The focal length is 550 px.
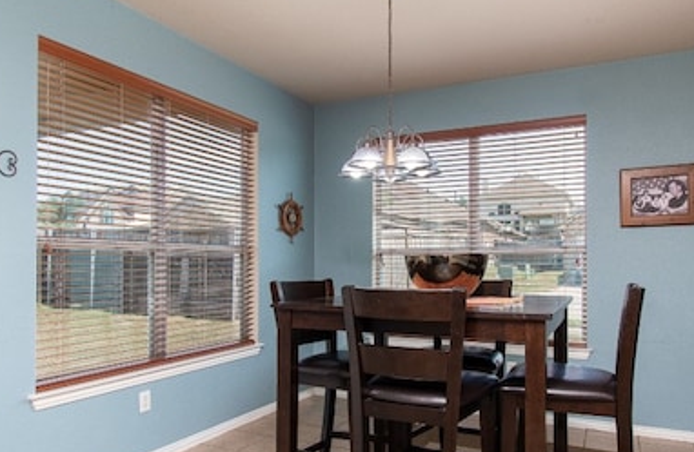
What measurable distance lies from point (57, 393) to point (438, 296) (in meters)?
1.99

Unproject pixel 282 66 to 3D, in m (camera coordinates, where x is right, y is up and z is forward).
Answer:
(-0.45, 1.11, 3.94)

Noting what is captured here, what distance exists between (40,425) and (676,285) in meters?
3.76

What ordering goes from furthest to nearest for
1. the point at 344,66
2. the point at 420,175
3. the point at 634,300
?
the point at 344,66
the point at 420,175
the point at 634,300

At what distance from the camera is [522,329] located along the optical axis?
5.30ft

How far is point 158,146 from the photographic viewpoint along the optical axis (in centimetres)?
331

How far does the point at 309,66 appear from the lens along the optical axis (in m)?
3.95

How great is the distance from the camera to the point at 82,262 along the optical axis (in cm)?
280

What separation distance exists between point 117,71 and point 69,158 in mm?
554

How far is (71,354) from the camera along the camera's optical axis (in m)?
2.72

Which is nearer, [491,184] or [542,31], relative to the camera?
[542,31]

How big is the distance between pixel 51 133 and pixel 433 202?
2.73 meters

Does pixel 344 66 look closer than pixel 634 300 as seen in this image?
No

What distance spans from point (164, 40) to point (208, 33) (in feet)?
0.87

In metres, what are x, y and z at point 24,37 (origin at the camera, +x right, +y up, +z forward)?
(-1.44, 0.84, 2.54)

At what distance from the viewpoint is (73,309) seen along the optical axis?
2733 mm

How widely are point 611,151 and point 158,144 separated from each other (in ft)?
9.70

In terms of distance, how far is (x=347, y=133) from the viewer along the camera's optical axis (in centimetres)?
474

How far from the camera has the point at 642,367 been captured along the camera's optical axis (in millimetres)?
3572

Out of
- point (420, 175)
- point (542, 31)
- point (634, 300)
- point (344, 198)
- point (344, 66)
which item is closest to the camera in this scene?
point (634, 300)

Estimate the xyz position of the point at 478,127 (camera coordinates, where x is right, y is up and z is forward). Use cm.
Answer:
(100, 73, 422)

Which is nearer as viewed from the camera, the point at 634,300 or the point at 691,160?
the point at 634,300

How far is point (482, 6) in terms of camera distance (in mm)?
3035
